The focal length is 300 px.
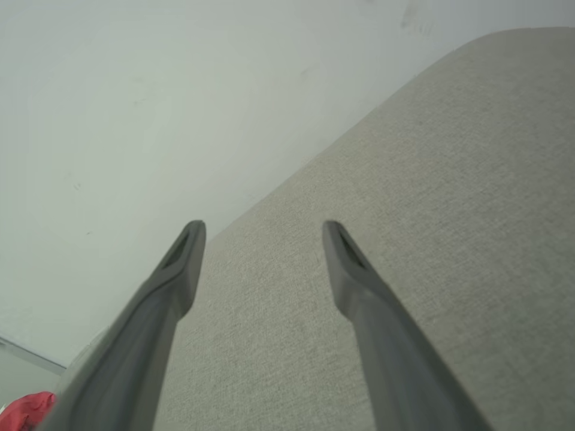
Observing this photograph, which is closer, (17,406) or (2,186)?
(17,406)

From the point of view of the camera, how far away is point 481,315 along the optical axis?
0.579 feet

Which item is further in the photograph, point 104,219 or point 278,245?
point 104,219

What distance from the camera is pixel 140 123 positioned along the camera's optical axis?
1.968 feet

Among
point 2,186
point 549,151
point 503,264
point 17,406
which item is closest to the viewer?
point 503,264

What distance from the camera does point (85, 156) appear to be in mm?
619

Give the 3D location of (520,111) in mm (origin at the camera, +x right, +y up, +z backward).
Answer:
(194, 87, -255)

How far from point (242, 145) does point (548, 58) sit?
1.659ft

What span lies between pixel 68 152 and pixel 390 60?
719mm

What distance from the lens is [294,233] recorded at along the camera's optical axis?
0.341 metres

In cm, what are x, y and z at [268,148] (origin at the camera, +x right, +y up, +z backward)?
(-4.5, 15.3, -66.0)

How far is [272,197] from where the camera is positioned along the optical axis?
474 millimetres

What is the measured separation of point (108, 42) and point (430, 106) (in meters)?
0.573

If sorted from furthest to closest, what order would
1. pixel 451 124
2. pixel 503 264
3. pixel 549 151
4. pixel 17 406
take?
pixel 17 406 > pixel 451 124 > pixel 549 151 > pixel 503 264

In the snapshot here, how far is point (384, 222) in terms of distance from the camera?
265 mm

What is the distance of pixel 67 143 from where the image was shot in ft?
1.972

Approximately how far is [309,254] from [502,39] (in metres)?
0.349

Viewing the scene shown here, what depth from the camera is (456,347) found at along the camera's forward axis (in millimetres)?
173

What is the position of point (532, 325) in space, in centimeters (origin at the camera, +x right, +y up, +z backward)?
(12.7, -5.7, -15.9)

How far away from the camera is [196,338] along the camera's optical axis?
1.081 ft

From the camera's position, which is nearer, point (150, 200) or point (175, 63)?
point (175, 63)

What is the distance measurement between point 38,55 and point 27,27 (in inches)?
1.95

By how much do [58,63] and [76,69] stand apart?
3.7 cm
